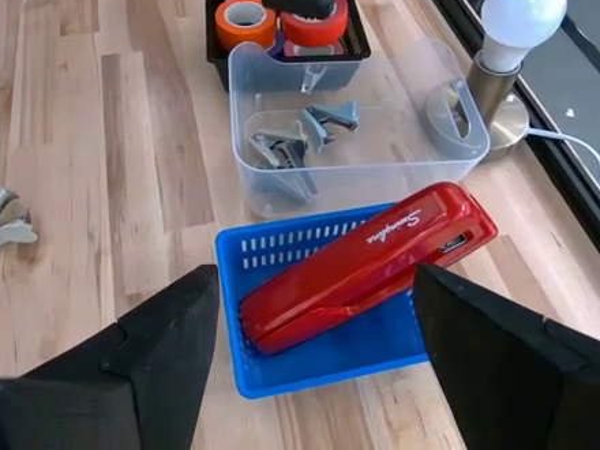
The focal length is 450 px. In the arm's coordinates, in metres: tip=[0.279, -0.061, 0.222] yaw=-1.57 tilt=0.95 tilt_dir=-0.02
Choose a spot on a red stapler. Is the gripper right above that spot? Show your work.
Red stapler: at (366, 266)
Where the gripper would land: (289, 418)
Offset right in the image ≈ 0.041 m
Offset up in the image ≈ 0.068 m
Image right, in the arm's axes = (cos(yaw), sin(yaw)) = (cos(-1.57), sin(-1.57)) = (0.001, -1.000)
Image up, in the arm's axes = (-sin(yaw), cos(yaw)) = (1.000, 0.001)
Move = offset right × image right + offset up × image up = 0.041 × (0.001, -1.000) + 0.068 × (1.000, 0.001) = (0.068, -0.041) m
Target = tip + move = (0.279, -0.061) + (0.068, -0.041) = (0.347, -0.102) m
Distance to move = √(0.068² + (-0.041)²) = 0.079 m
Lined up (within 0.02 m)? 0.079 ≥ 0.02, so no
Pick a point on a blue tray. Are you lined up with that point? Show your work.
Blue tray: at (287, 359)
Where the gripper would land: (289, 418)
Offset right in the image ≈ -0.002 m
Offset up in the image ≈ 0.037 m
Image right, in the arm's axes = (cos(yaw), sin(yaw)) = (cos(-1.57), sin(-1.57)) = (0.001, -1.000)
Image up, in the arm's axes = (-sin(yaw), cos(yaw)) = (1.000, 0.001)
Move = offset right × image right + offset up × image up = -0.002 × (0.001, -1.000) + 0.037 × (1.000, 0.001) = (0.037, 0.002) m
Target = tip + move = (0.279, -0.061) + (0.037, 0.002) = (0.316, -0.059) m
Distance to move = √(0.037² + 0.002²) = 0.037 m
Lined up (within 0.02 m)? 0.037 ≥ 0.02, so no
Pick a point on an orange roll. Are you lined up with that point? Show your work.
Orange roll: at (243, 19)
Where the gripper would land: (289, 418)
Offset right in the image ≈ -0.049 m
Offset up in the image ≈ 0.374 m
Image right, in the arm's axes = (cos(yaw), sin(yaw)) = (cos(-1.57), sin(-1.57)) = (0.001, -1.000)
Image up, in the arm's axes = (-sin(yaw), cos(yaw)) = (1.000, 0.001)
Move = offset right × image right + offset up × image up = -0.049 × (0.001, -1.000) + 0.374 × (1.000, 0.001) = (0.374, 0.049) m
Target = tip + move = (0.279, -0.061) + (0.374, 0.049) = (0.653, -0.012) m
Distance to move = √(0.374² + 0.049²) = 0.377 m
Lined up (within 0.02 m)? 0.377 ≥ 0.02, so no
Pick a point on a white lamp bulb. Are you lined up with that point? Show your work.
White lamp bulb: at (524, 8)
Where the gripper would land: (289, 418)
Offset right in the image ≈ 0.170 m
Offset up in the image ≈ 0.257 m
Image right, in the arm's axes = (cos(yaw), sin(yaw)) = (cos(-1.57), sin(-1.57)) = (0.001, -1.000)
Image up, in the arm's axes = (-sin(yaw), cos(yaw)) = (1.000, 0.001)
Move = offset right × image right + offset up × image up = 0.170 × (0.001, -1.000) + 0.257 × (1.000, 0.001) = (0.257, -0.170) m
Target = tip + move = (0.279, -0.061) + (0.257, -0.170) = (0.536, -0.231) m
Distance to move = √(0.257² + (-0.170)²) = 0.308 m
Lined up (within 0.02 m)? 0.308 ≥ 0.02, so no
